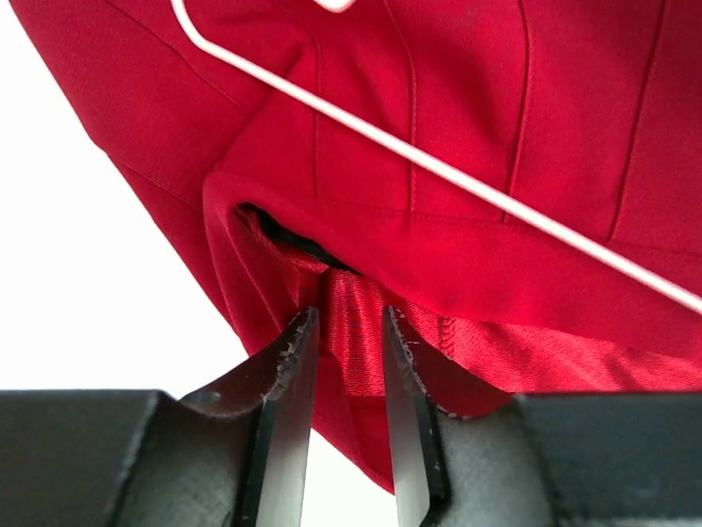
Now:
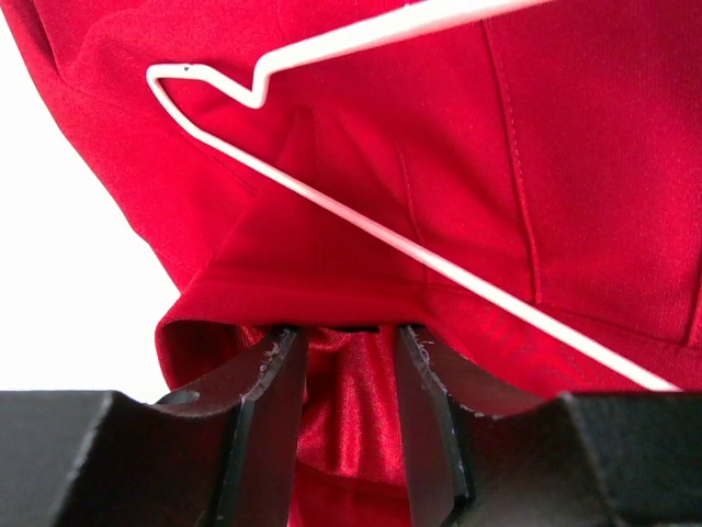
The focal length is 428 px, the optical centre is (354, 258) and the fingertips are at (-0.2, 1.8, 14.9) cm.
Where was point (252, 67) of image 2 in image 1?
out of view
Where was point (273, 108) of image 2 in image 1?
[290, 23]
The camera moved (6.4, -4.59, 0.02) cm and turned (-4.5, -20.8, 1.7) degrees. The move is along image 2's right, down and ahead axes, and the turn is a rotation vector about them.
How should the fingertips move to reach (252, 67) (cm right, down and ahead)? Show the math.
Match in image 1: out of view, so can't triangulate
Estimated depth: about 14.3 cm
Right of the camera = (x - centre x) * depth / focal length = (252 - 354) * 14.3 / 428 = -3.4 cm
Down from the camera = (y - centre y) * depth / focal length = (67 - 258) * 14.3 / 428 = -6.4 cm
From the fingertips = (right, down, depth) - fingertips = (-3.4, -6.4, 14.3) - (-0.2, 1.8, 14.9) = (-3.2, -8.2, -0.6) cm
Would the fingertips close on that exact spot? no
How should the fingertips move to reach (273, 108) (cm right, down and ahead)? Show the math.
Match in image 1: (290, 23)
Lens distortion: small
With the camera's turn undone = (290, 23) rotated by (4.5, 20.8, -1.7) degrees = (440, -26)
Disparity in x = 440 - 273 = 167 px
Pixels from centre = 440 - 354 = 86 px
Depth = (focal length * move right - pixels from centre * move ahead) / disparity = (428 * 6.4 - 86 * 0.02) / 167 = (2739.2 - 1.72) / 167 = 2737.48 / 167 = 16.4 cm
Right of the camera = (x - centre x) * depth / focal length = (273 - 354) * 16.4 / 428 = -3.1 cm
Down from the camera = (y - centre y) * depth / focal length = (108 - 258) * 16.4 / 428 = -5.7 cm
From the fingertips = (right, down, depth) - fingertips = (-3.1, -5.7, 16.4) - (-0.2, 1.8, 14.9) = (-2.9, -7.5, 1.5) cm
Would the fingertips close on that exact spot? no
